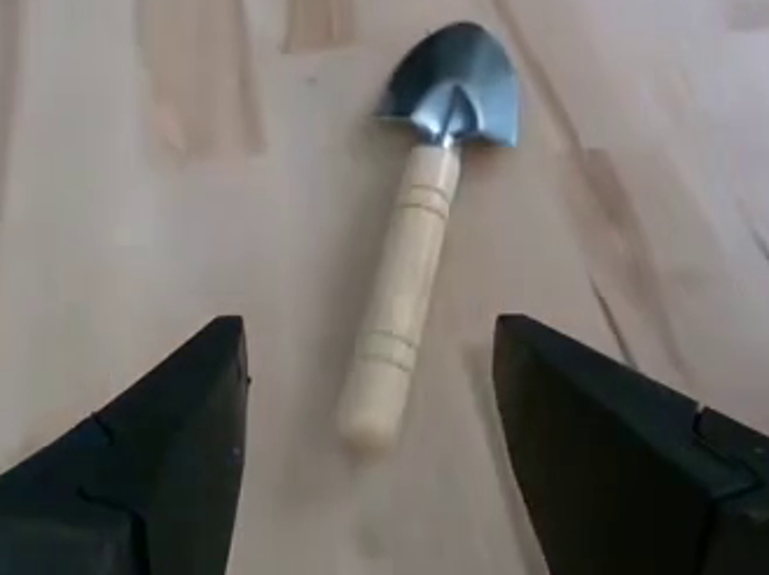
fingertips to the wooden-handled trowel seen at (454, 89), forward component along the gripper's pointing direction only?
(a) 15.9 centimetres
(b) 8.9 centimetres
(a)
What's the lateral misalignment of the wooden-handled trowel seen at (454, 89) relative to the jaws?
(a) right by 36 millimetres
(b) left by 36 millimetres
(a)
